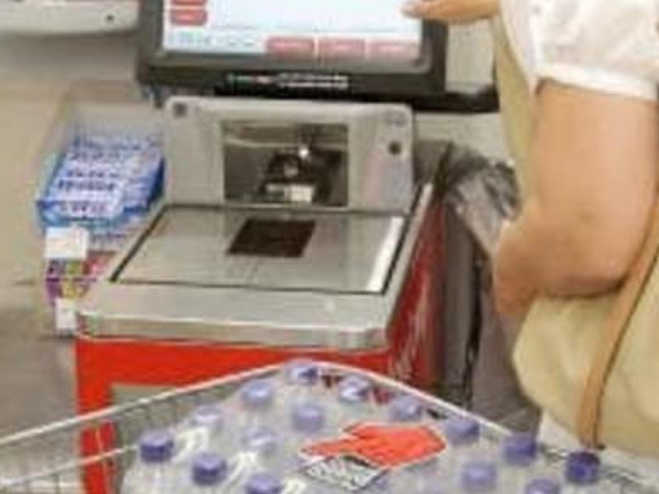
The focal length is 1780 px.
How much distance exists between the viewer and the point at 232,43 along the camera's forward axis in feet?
8.82

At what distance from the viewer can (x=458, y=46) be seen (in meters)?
3.07

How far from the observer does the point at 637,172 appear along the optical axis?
62.4 inches

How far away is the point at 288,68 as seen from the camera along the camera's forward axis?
266cm

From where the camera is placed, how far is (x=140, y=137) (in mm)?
2953

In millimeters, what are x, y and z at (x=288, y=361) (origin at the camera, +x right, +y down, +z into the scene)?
(-48, 137, 2132)

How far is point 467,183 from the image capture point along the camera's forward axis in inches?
115

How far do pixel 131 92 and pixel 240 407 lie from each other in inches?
57.7

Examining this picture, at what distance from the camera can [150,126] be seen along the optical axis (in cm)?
297

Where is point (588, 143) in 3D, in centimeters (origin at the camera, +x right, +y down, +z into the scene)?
(23, -9, 157)

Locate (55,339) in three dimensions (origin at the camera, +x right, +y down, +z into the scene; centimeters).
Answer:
(-46, 16, 303)

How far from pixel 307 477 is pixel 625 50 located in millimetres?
502

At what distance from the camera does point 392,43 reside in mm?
2645

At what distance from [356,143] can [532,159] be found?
1.00 metres

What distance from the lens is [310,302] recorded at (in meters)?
2.39

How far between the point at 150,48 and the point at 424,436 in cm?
112
